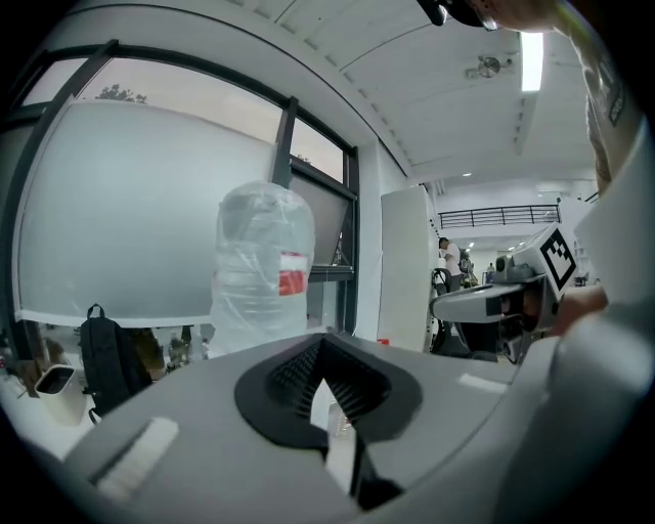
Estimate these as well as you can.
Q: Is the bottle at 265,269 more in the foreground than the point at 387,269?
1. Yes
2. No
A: 1
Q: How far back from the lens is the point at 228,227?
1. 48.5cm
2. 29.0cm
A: 2
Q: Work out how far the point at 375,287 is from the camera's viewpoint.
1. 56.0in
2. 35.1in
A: 1
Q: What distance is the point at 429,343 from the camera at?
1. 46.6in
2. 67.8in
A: 1
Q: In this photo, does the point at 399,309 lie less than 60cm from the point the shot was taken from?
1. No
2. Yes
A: 1
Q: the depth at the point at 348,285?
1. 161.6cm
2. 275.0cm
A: 1
